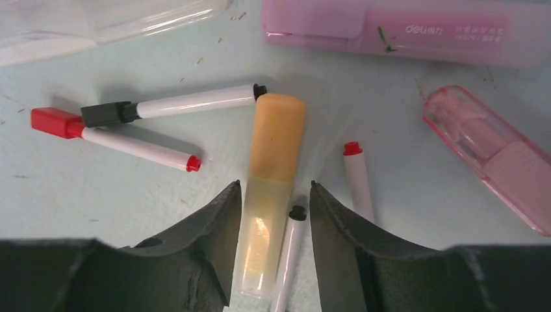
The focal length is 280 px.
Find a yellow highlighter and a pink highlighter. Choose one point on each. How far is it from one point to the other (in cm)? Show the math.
Yellow highlighter: at (280, 115), depth ≈ 12.4 cm
Pink highlighter: at (507, 160), depth ≈ 11.9 cm
Gap across the image ≈ 10.0 cm
Depth gap = 12.4 - 11.9 = 0.5 cm
Distance = √(gap across the image² + depth gap²) = √(10.0² + 0.5²) = 10.0 cm
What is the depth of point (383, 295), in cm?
5.6
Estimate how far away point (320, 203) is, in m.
0.113
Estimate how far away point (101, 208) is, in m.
0.185
